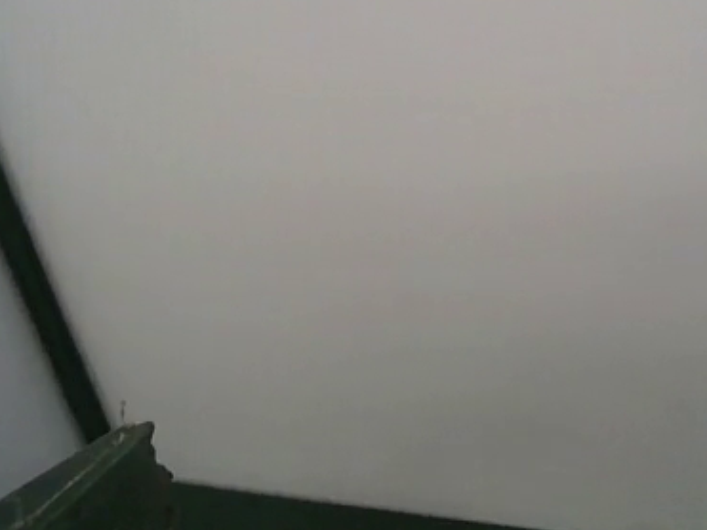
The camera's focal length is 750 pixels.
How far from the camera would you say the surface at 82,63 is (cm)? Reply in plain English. I'd estimate 71.5 centimeters.
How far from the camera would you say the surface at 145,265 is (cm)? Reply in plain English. I'd estimate 81.8 centimeters.
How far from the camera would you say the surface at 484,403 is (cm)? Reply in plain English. I'd estimate 71.9 centimeters.
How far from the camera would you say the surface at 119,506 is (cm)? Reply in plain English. I'd estimate 8.6 centimeters.
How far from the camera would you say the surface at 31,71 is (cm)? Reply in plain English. I'd estimate 74.7 centimeters.
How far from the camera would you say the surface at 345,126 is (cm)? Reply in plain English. I'd estimate 63.1 centimeters.
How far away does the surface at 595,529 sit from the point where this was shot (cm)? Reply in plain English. Maybe 74.1 centimeters.
